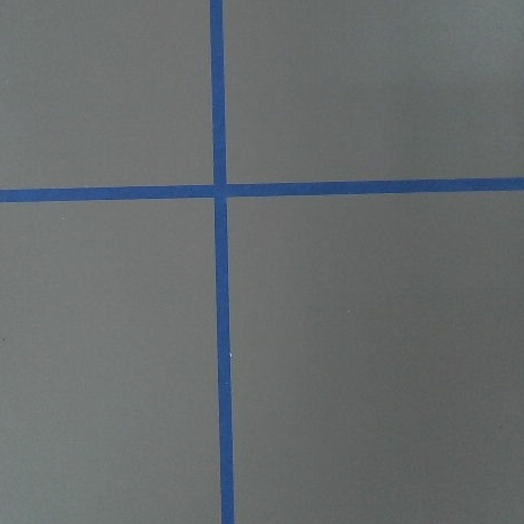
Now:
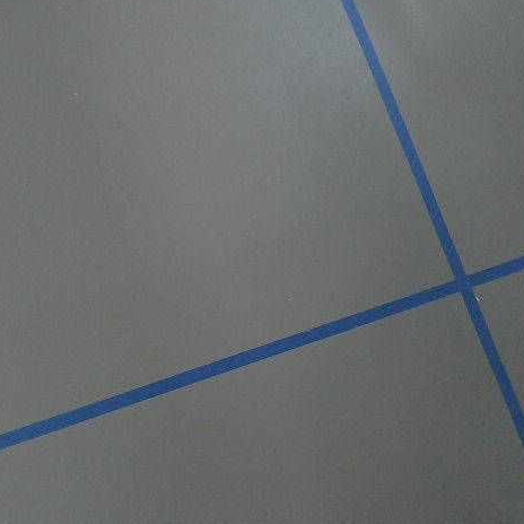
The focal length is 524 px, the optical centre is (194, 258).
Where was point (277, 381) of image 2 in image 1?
[516, 216]
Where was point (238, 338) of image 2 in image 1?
[493, 166]
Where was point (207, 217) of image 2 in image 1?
[498, 42]
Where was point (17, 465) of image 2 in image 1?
[261, 217]
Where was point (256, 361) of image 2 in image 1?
[503, 193]
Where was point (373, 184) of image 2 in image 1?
out of view
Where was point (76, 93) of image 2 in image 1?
out of view
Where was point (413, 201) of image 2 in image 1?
out of view
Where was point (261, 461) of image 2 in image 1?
[479, 281]
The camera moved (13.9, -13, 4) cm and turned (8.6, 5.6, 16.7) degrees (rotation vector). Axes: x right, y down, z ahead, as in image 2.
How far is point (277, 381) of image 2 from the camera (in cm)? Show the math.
In image 1: (516, 216)
Lens distortion: small
Without the rotation = (516, 216) rotated by (-8.6, -5.6, -16.7) degrees = (434, 216)
Disparity in y = 216 - 381 = -165 px
Pixels from centre = 216 - 258 = -42 px
Depth = (focal length · move down - pixels from centre · move ahead) / disparity = (524 · (-13) - (-42) · 4) / (-165) = (-6812 - (-168)) / (-165) = -6644 / (-165) = 40.3 cm
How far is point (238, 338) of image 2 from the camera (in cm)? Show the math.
In image 1: (493, 166)
Lens distortion: small
Without the rotation = (493, 166) rotated by (-8.6, -5.6, -16.7) degrees = (398, 178)
Disparity in x = 398 - 238 = 160 px
Pixels from centre = 398 - 194 = 204 px
Depth = (focal length · move right - pixels from centre · move ahead) / disparity = (524 · 13.9 - 204 · 4) / 160 = (7283.6 - 816) / 160 = 6467.6 / 160 = 40.4 cm
